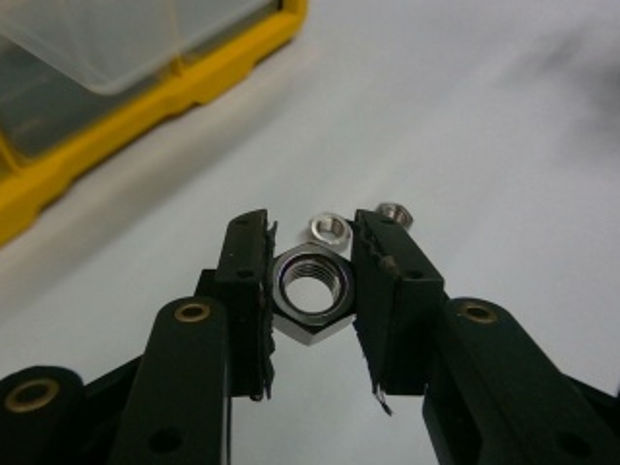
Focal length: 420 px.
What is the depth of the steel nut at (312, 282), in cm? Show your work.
True span ≈ 2.5 cm
Edge pixels: (312, 245), (312, 343)
Span in pixels = 343 - 245 = 98 px
Distance = focal length * true span / span in pixels = 420 * 2.5 / 98 = 10.7 cm
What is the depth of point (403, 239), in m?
0.091
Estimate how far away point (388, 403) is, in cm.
17.9
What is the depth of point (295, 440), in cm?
17.0
